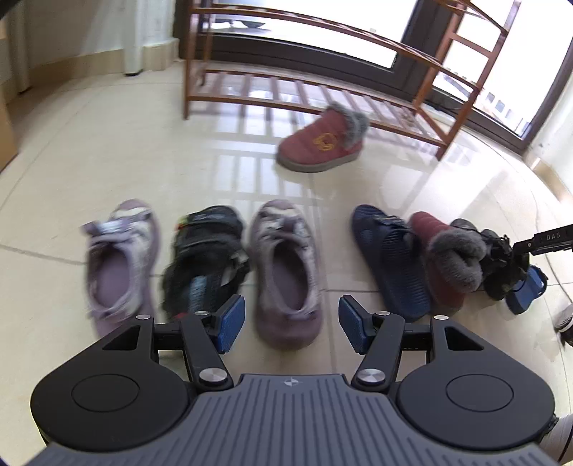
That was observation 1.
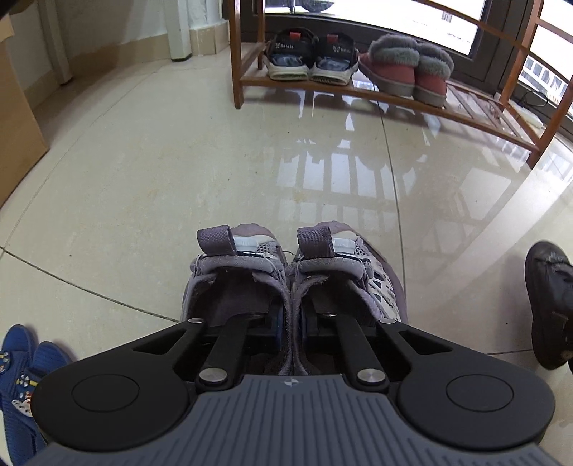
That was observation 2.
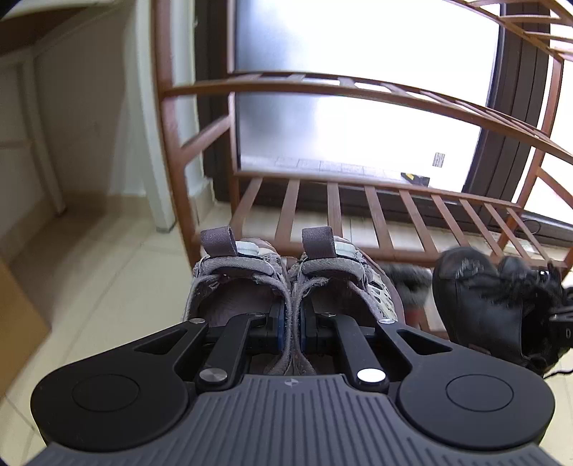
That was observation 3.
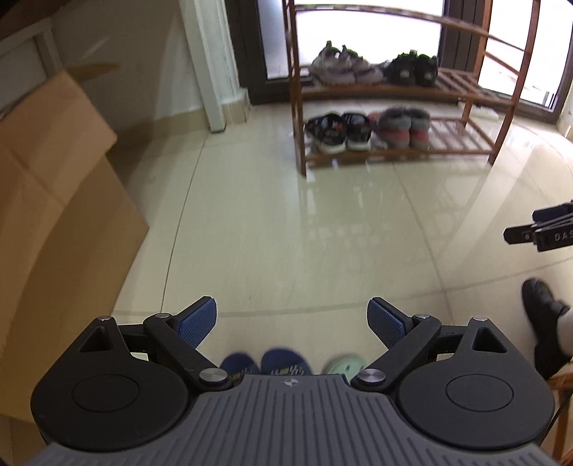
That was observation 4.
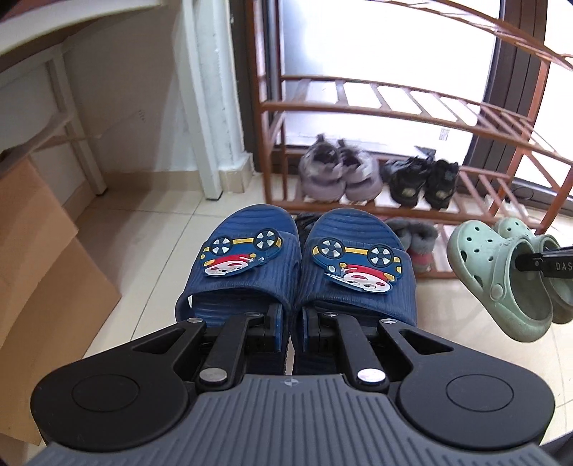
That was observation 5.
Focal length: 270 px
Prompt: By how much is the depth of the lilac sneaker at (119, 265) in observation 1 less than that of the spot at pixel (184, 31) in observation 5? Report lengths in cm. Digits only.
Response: 26.0

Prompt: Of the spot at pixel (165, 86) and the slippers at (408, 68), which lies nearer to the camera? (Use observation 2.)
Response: slippers at (408, 68)

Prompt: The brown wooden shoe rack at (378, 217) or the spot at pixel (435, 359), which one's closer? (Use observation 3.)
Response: spot at pixel (435, 359)

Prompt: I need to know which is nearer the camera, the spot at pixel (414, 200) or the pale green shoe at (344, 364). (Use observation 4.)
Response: pale green shoe at (344, 364)

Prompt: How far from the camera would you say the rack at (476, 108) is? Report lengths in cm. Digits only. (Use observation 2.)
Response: 49.3

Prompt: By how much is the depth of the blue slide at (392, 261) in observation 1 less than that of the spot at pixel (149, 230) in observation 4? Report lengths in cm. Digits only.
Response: 30.1

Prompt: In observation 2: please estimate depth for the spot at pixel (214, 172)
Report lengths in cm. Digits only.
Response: 34.7

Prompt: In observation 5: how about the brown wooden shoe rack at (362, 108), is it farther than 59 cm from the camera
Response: No

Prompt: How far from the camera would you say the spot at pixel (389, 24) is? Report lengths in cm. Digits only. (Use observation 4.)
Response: 75.7

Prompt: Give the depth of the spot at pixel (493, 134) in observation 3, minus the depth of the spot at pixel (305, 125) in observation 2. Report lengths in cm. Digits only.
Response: 17.7

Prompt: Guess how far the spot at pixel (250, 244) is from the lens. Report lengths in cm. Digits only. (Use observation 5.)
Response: 16.1

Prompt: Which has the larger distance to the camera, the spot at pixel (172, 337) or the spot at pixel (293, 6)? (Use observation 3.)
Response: spot at pixel (293, 6)

